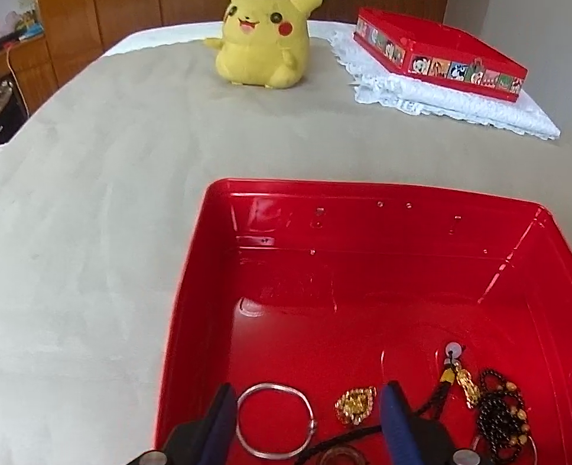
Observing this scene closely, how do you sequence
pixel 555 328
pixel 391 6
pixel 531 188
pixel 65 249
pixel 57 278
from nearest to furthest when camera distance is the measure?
pixel 555 328 < pixel 57 278 < pixel 65 249 < pixel 531 188 < pixel 391 6

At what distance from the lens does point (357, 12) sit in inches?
83.34

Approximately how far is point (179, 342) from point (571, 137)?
715 mm

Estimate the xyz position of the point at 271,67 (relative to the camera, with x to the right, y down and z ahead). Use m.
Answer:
(-0.022, -0.225, 0.456)

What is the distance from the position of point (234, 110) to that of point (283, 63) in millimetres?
93

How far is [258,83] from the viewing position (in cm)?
48.7

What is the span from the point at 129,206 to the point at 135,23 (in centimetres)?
185.2

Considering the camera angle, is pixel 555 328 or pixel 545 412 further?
pixel 555 328

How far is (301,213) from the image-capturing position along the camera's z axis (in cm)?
25.1

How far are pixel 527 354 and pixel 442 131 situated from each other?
0.31 m

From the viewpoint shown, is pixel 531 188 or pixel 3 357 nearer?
pixel 3 357

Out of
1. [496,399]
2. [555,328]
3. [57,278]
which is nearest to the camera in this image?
[496,399]

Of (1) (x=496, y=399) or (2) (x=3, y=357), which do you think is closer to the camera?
(1) (x=496, y=399)

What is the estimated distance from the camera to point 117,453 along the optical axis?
0.551ft

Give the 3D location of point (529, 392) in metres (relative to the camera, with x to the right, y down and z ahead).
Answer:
(0.170, 0.104, 0.192)

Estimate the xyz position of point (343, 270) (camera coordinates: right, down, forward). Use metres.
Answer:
(0.042, 0.027, 0.264)

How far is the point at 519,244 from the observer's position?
25.2 centimetres

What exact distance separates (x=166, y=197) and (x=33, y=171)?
220 millimetres

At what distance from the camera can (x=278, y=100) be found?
0.46 metres

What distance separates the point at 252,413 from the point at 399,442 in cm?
12.8

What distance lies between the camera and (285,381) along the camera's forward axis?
20.4 cm

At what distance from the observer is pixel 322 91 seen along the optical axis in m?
0.49

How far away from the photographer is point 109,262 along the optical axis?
0.27m
